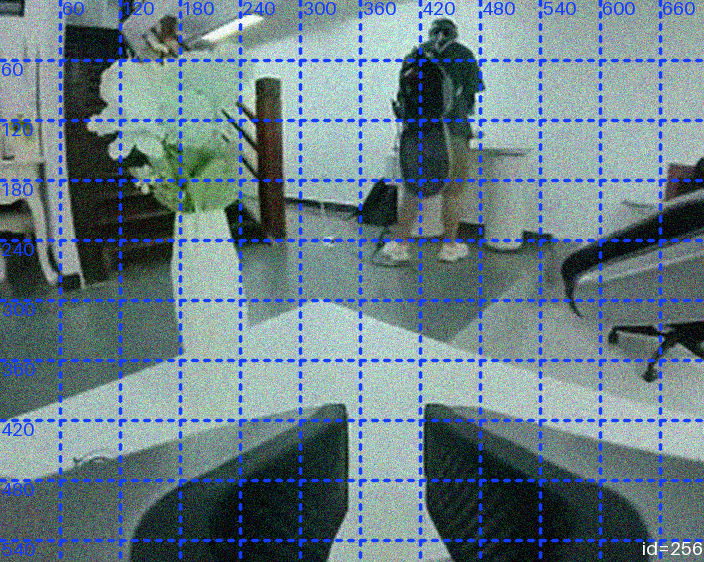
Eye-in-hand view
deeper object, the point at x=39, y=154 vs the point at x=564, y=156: the point at x=564, y=156
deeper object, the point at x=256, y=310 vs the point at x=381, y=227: the point at x=381, y=227
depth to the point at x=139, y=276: 2.15 m
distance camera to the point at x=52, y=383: 1.18 m
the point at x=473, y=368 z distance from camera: 0.46 m
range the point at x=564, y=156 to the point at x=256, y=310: 2.35 m
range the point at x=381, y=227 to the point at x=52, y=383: 2.69 m
